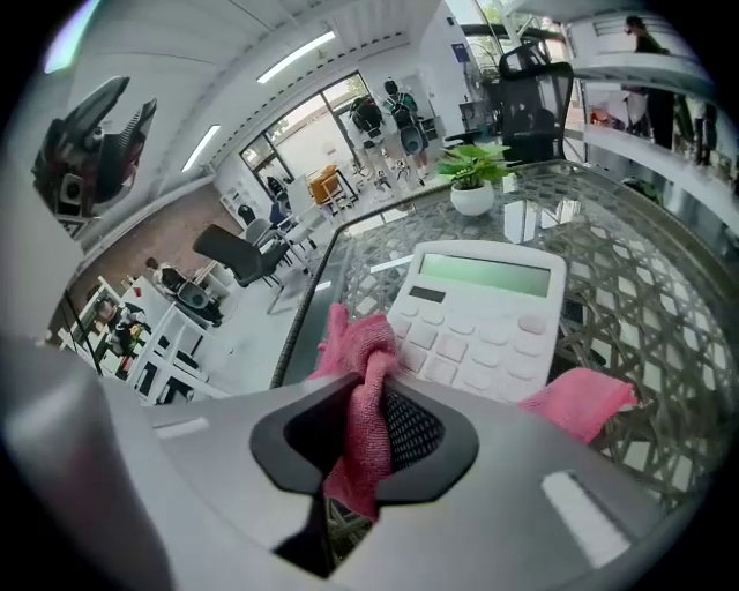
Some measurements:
Question: How far away from the viewer does the spot at pixel [507, 373] sit?
Answer: Looks like 3.1 inches.

Question: whether the spot at pixel [239, 334] is farther from the viewer than the spot at pixel [301, 158]
Answer: no

Question: What's the distance from my viewpoint to the spot at pixel [462, 374]?
Answer: Depth: 3.6 inches.

Question: Which has more distance from the camera: the spot at pixel [353, 249] or the spot at pixel [268, 283]?
Answer: The spot at pixel [268, 283], it's more distant.

Question: Where along the depth axis is the spot at pixel [448, 193], counting from the camera?
Answer: Depth: 12.8 inches.

